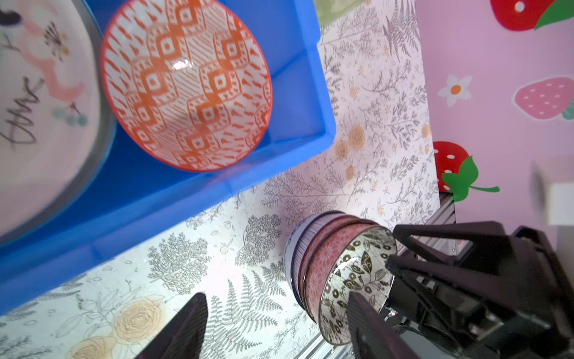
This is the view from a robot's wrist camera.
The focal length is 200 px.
Prompt: The orange patterned bowl near <186, 84> stays where it is. Does the pinkish patterned bowl near <323, 258> need to be moved left or right to reach it?
(a) right (b) left
Response: (b) left

Prompt: Someone wants to drag the blue-white bowl near <298, 245> to the orange patterned bowl near <186, 84>. Do they drag it right or left in the picture?
(a) right (b) left
Response: (b) left

Prompt: Which way does the pinkish patterned bowl near <323, 258> have to go in the picture to reach the orange patterned bowl near <186, 84>? Up or down?
(a) up (b) down
Response: (a) up

